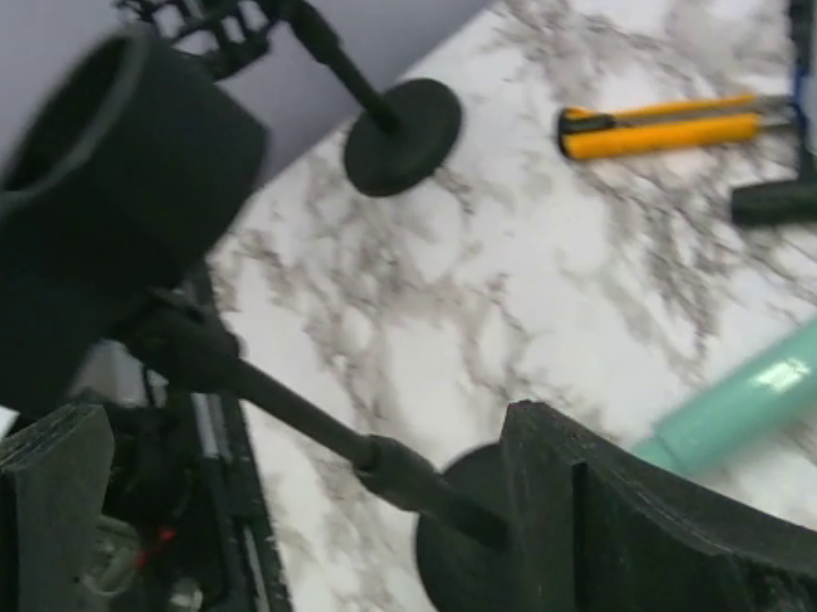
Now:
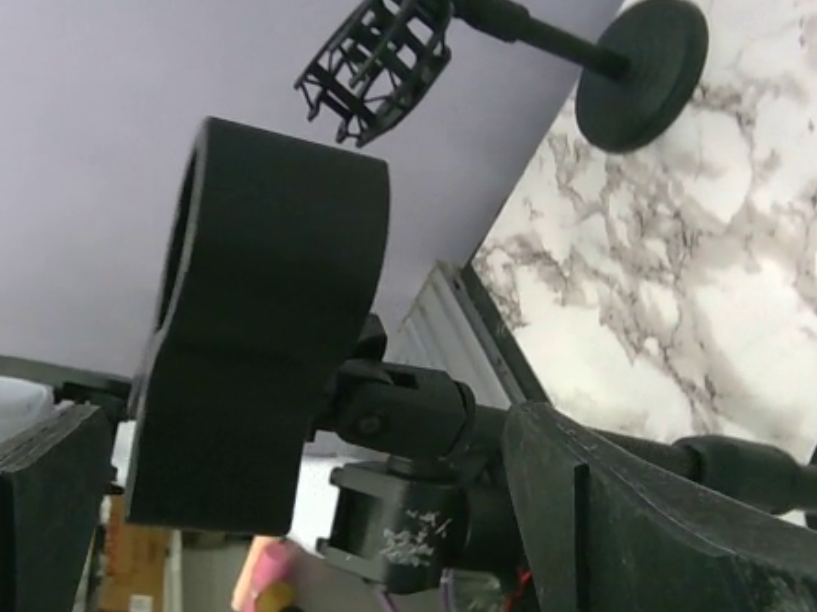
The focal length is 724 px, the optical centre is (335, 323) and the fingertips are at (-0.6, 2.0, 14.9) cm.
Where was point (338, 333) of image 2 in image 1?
[179, 255]
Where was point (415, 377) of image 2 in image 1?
[200, 315]
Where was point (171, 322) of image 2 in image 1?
[48, 187]
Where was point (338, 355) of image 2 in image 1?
[158, 272]
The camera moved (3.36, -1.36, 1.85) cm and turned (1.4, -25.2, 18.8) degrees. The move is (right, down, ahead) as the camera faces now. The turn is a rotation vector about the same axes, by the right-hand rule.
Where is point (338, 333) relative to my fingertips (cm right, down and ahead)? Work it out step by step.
Same point in image 1: (179, 255)
Lens distortion: small
Corrected for the turn = (179, 255) rotated by (-1.4, 25.2, -18.8) degrees = (486, 274)
Parallax in x = 486 - 338 = 148 px
Pixels from centre = 486 - 335 = 151 px
Depth = (focal length · move right - pixels from centre · move ahead) / parallax = (724 · 3.36 - 151 · 1.85) / 148 = (2432.64 - 279.35) / 148 = 2153.29 / 148 = 14.5 cm
Right of the camera = (x - centre x) · depth / focal length = (338 - 335) · 14.5 / 724 = 0.1 cm
Down from the camera = (y - centre y) · depth / focal length = (333 - 323) · 14.5 / 724 = 0.2 cm
From the fingertips = (right, down, depth) - fingertips = (0.1, 0.2, 14.5) - (-0.6, 2.0, 14.9) = (0.7, -1.8, -0.4) cm
If I closed now, would that point be between the fingertips? maybe
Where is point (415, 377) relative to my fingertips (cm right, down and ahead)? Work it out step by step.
Same point in image 1: (200, 315)
Lens distortion: small
Corrected for the turn = (200, 315) rotated by (-1.4, 25.2, -18.8) degrees = (526, 324)
Parallax in x = 526 - 415 = 111 px
Pixels from centre = 526 - 335 = 191 px
Depth = (focal length · move right - pixels from centre · move ahead) / parallax = (724 · 3.36 - 191 · 1.85) / 111 = (2432.64 - 353.35) / 111 = 2079.29 / 111 = 18.7 cm
Right of the camera = (x - centre x) · depth / focal length = (415 - 335) · 18.7 / 724 = 2.1 cm
Down from the camera = (y - centre y) · depth / focal length = (377 - 323) · 18.7 / 724 = 1.4 cm
From the fingertips = (right, down, depth) - fingertips = (2.1, 1.4, 18.7) - (-0.6, 2.0, 14.9) = (2.7, -0.6, 3.8) cm
If I closed now, would that point be between the fingertips? no
